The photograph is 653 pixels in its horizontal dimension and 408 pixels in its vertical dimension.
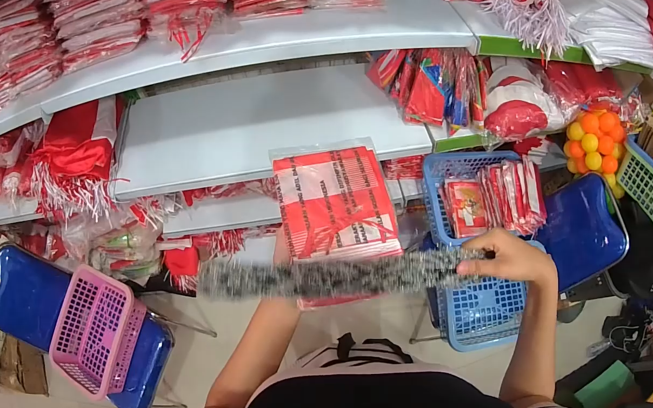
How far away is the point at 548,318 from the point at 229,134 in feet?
2.878

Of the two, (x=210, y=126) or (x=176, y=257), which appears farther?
(x=176, y=257)

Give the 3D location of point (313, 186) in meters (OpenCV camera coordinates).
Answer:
(-0.016, -0.022, 0.421)

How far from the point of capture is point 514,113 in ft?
2.549

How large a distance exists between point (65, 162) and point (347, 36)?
0.739m

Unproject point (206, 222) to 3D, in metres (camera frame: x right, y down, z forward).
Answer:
(-0.432, 0.070, 1.146)

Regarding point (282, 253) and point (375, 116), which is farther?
point (375, 116)

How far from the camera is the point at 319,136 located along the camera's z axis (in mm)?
905

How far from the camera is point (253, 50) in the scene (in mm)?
497

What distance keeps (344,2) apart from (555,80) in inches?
29.31

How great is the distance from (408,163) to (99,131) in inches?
37.46

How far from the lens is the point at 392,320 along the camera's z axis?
1382 millimetres

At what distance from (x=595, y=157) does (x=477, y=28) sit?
65.6 cm

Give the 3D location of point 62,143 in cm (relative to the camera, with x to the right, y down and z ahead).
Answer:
(-69.1, -13.9, 65.7)

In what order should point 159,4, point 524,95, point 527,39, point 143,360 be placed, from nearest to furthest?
point 159,4 < point 527,39 < point 524,95 < point 143,360

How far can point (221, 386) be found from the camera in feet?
1.214

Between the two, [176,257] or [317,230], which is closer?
[317,230]

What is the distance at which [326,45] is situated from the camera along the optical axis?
508mm

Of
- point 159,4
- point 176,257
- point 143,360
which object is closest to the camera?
point 159,4

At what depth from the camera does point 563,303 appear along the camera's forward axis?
1069mm

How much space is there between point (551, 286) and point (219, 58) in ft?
1.953

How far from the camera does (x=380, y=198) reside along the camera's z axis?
1.389 ft

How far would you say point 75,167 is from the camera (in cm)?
66.7
